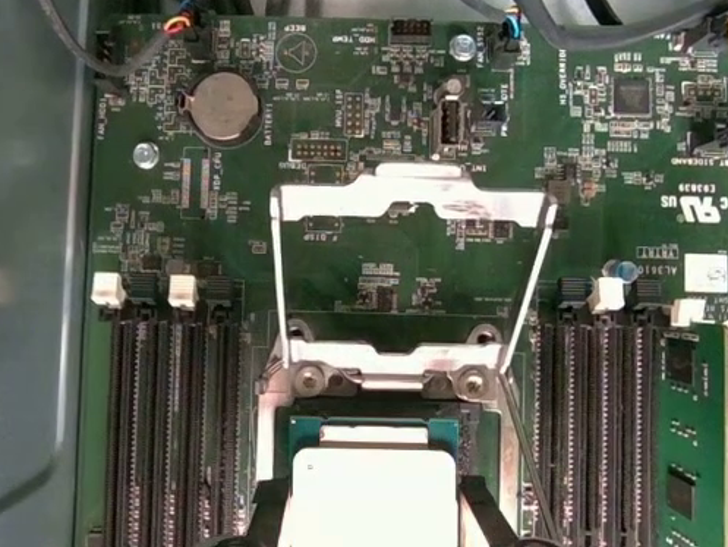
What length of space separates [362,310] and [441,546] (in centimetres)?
6.6

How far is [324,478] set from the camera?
0.467 feet

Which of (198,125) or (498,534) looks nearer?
(498,534)

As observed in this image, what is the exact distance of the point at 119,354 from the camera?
16.4 cm

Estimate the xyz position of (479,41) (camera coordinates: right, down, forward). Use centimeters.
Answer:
(3.5, -7.0, 17.6)

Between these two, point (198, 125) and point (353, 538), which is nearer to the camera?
point (353, 538)

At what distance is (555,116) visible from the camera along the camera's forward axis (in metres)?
0.176

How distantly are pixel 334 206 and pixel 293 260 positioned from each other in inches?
1.97

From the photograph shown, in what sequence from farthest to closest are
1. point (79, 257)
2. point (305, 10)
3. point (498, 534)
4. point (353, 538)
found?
point (305, 10), point (79, 257), point (353, 538), point (498, 534)

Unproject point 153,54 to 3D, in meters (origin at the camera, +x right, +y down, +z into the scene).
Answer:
(-0.058, -0.060, 0.156)

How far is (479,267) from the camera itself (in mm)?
174

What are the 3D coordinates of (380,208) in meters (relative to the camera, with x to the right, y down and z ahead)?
(0.003, -0.014, 0.126)

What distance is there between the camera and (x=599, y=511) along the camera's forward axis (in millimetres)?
170

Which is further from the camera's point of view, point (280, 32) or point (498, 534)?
point (280, 32)

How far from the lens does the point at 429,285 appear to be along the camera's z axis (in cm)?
17.3

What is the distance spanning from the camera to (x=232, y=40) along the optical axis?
17.3 centimetres

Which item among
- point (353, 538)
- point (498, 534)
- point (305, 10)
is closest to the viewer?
point (498, 534)

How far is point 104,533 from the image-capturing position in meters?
0.165

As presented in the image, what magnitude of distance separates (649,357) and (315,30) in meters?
0.137

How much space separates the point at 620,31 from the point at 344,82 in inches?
3.20

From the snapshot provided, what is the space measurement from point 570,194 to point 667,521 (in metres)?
0.095

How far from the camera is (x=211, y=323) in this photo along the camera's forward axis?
165mm

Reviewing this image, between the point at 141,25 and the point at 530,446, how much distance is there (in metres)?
0.171
